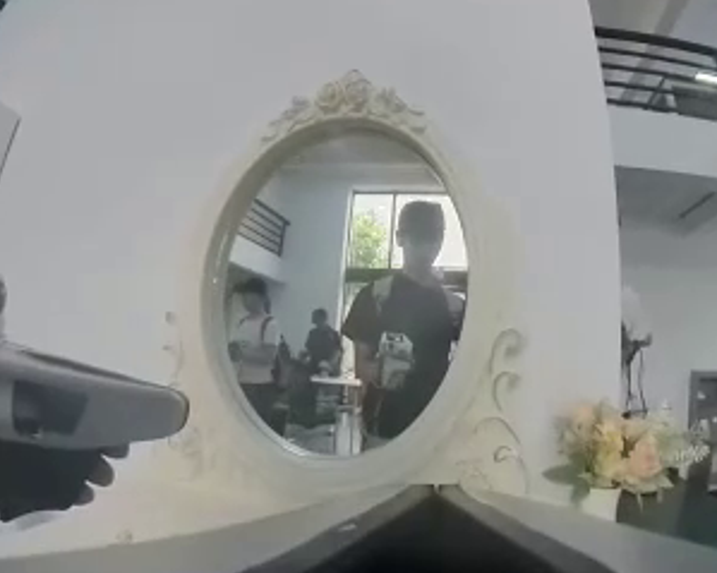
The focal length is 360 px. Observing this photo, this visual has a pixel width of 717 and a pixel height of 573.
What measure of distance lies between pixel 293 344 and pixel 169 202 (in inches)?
15.01

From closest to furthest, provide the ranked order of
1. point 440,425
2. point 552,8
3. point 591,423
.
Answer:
point 591,423 < point 440,425 < point 552,8

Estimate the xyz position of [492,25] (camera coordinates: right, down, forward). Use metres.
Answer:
(0.241, -0.527, 0.605)

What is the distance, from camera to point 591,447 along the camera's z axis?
35.5cm

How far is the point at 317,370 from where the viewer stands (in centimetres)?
60.3

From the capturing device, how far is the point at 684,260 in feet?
8.248

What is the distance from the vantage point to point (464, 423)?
0.476 m

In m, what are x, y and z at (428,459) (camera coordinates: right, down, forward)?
(0.093, 0.249, 0.482)

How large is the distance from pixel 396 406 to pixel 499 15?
30.45 inches

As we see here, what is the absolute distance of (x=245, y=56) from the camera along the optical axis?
2.359 feet

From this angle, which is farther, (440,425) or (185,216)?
(185,216)

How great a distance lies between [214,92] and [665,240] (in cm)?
362.6

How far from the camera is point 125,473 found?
0.642 metres

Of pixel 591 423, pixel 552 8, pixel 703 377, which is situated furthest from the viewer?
pixel 703 377

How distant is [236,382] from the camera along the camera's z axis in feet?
2.126

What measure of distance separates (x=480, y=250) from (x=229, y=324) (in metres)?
0.465

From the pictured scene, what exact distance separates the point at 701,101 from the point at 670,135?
0.694 metres

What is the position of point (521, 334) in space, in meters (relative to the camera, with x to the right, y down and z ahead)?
(0.233, 0.069, 0.483)

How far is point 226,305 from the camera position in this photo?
0.682m

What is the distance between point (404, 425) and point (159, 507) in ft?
1.657

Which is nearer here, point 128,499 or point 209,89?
point 128,499

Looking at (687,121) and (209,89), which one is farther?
(687,121)

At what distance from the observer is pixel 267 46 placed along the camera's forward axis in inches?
27.91
